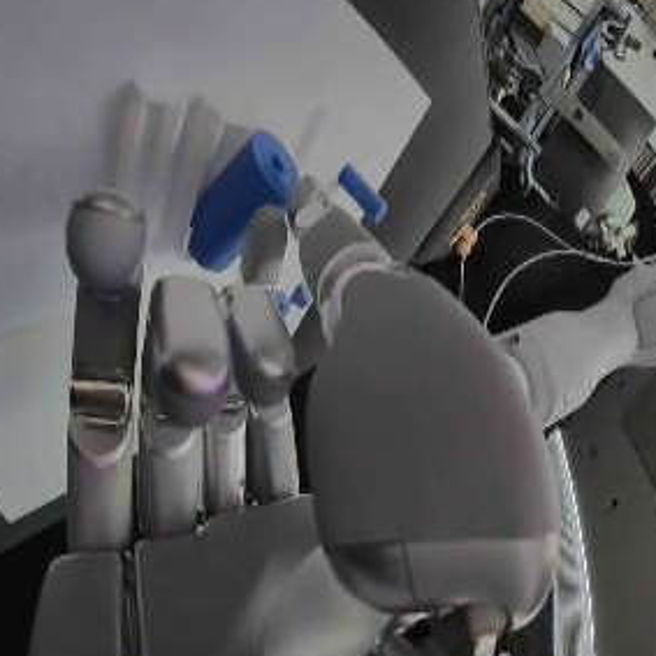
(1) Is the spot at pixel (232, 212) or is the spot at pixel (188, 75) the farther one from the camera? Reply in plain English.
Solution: The spot at pixel (232, 212) is farther.
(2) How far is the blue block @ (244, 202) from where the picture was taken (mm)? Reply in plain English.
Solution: The depth is 130 mm.
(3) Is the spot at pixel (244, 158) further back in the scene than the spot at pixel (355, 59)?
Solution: no
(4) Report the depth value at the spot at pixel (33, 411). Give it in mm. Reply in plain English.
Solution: It's about 139 mm away.
